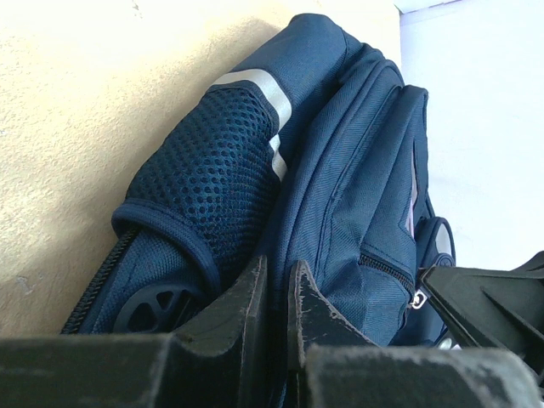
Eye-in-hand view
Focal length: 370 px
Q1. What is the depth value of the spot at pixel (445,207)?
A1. 0.534 m.

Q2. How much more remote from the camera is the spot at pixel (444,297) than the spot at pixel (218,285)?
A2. 0.073 m.

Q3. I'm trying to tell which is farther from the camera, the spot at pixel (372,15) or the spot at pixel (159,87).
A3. The spot at pixel (372,15).

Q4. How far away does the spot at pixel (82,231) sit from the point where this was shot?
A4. 0.128 m.

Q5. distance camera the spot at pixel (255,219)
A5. 0.150 m.

